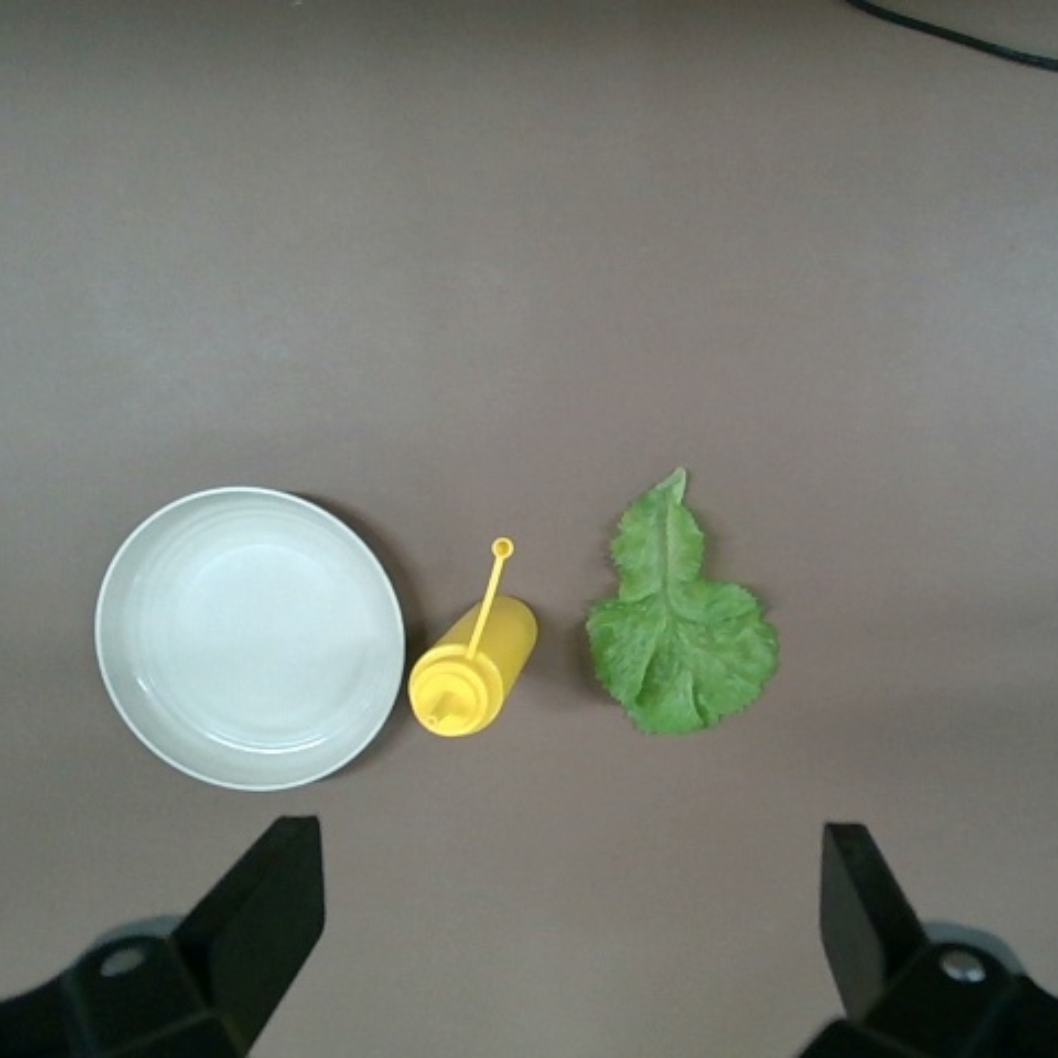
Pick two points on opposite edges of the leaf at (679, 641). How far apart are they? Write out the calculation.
True size ≈ 13.7 cm
Edge pixels: (618, 534), (722, 716)
Apparent size = √((722 − 618)² + (716 − 534)²) = 210 px
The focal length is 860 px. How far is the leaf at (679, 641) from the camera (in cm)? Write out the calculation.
Distance = focal length × true size ÷ apparent size = 860 × 13.7 ÷ 210 = 56.1 cm
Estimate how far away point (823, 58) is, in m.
0.518
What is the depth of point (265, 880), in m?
0.127
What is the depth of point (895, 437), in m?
0.545
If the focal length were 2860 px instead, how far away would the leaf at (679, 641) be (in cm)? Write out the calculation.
Distance = focal length × true size ÷ apparent size = 2860 × 13.7 ÷ 210 = 186.6 cm
